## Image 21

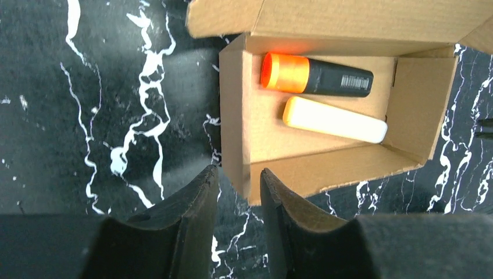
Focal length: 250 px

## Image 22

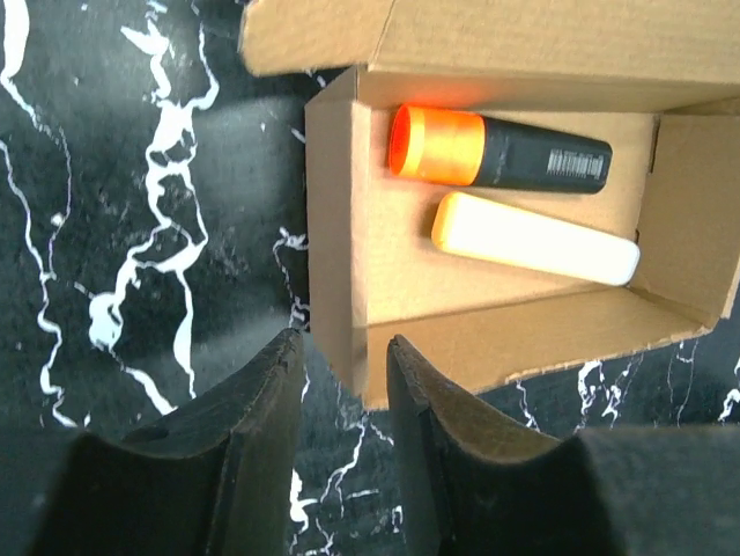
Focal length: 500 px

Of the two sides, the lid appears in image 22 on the right.
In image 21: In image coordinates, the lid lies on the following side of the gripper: right.
